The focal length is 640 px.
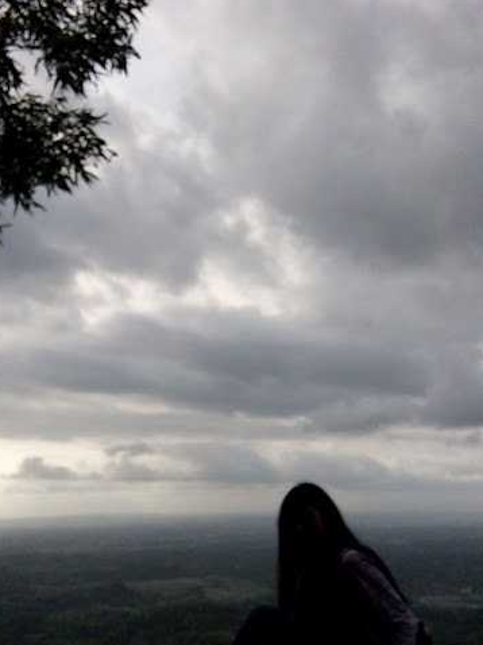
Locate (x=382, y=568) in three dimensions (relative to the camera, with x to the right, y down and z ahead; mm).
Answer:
(946, 1654, 4223)

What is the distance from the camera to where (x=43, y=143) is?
26.4 ft

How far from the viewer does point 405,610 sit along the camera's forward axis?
4.02 m

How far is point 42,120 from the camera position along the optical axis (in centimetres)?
811

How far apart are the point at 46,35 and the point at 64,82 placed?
0.57 m

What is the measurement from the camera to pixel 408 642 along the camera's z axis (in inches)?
156

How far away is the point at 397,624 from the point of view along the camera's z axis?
400 cm

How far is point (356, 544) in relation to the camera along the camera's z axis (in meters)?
4.38

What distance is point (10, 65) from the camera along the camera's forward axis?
8096mm

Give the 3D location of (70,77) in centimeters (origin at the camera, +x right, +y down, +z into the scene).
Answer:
(-222, -317, 836)

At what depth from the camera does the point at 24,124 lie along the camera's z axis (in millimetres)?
8017

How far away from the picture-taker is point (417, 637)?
4.04 metres

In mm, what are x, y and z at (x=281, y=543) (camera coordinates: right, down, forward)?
(292, 1621, 4614)
